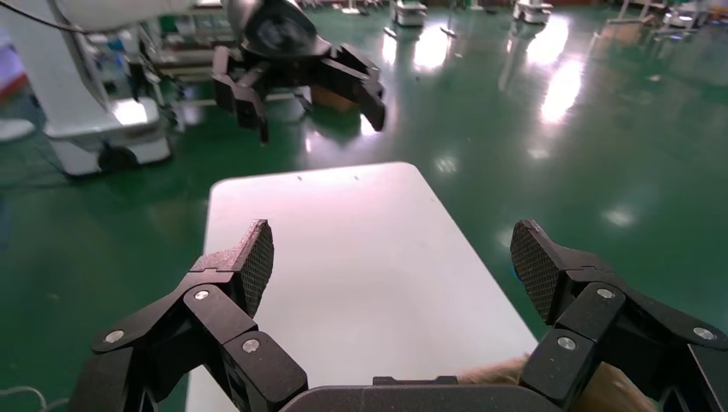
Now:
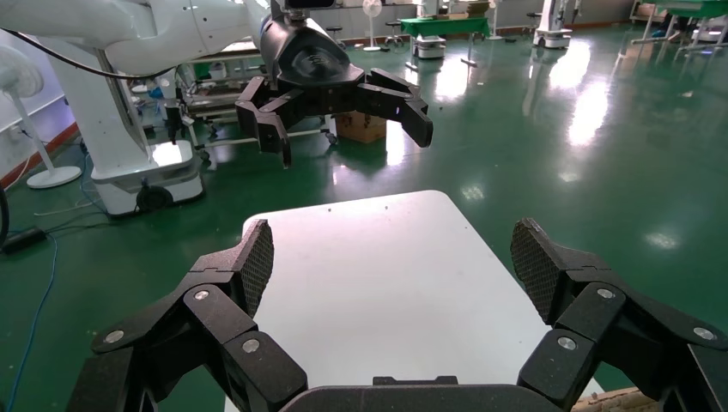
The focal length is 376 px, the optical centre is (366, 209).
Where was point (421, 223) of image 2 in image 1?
[390, 195]
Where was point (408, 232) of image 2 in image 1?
[377, 203]
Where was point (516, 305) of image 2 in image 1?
[476, 277]
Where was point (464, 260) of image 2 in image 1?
[430, 233]
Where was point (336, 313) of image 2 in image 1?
[303, 281]
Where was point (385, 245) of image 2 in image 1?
[354, 215]
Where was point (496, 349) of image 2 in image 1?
[455, 318]
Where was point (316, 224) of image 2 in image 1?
[286, 193]
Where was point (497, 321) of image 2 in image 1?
[457, 291]
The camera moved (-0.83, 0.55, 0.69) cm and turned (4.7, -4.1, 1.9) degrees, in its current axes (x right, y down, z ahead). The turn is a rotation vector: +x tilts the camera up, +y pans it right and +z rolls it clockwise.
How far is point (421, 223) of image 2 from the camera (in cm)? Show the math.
Same point in image 1: (390, 195)
Lens distortion: small
With the camera's turn undone = (390, 195) rotated by (-4.7, 4.1, -1.9) degrees = (417, 225)
Disparity in x = 417 − 421 = -4 px, too small to triangulate
Depth ≈ 99.7 cm
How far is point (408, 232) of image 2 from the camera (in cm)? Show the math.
Same point in image 1: (377, 203)
Lens distortion: small
With the camera's turn undone = (377, 203) rotated by (-4.7, 4.1, -1.9) degrees = (404, 233)
Disparity in x = 404 − 408 = -4 px, too small to triangulate
Depth ≈ 97.1 cm
